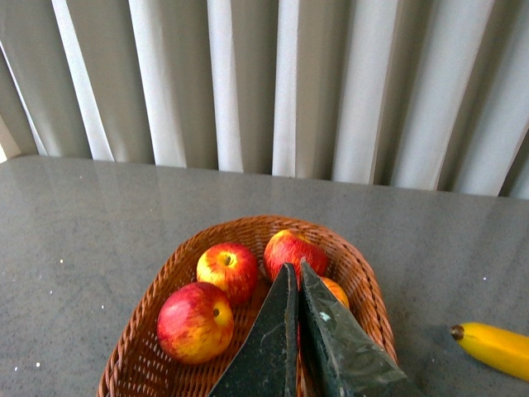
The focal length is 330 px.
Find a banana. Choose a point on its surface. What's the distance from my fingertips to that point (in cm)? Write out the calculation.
Where the fingertips would meet: at (292, 272), depth ≈ 10.2 cm
Banana: at (498, 347), depth ≈ 32.1 cm
Ahead = object depth − fingertip depth = 32.1 − 10.2 = 21.9 cm
Right of the fingertips ≈ 22.2 cm
Down from the fingertips ≈ 12.1 cm
Straight-line distance = √(ahead² + right² + down²) = √(21.9² + 22.2² + 12.1²) = 33.4 cm
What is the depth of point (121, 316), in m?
0.391
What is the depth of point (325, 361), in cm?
6.6
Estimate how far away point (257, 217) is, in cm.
45.6
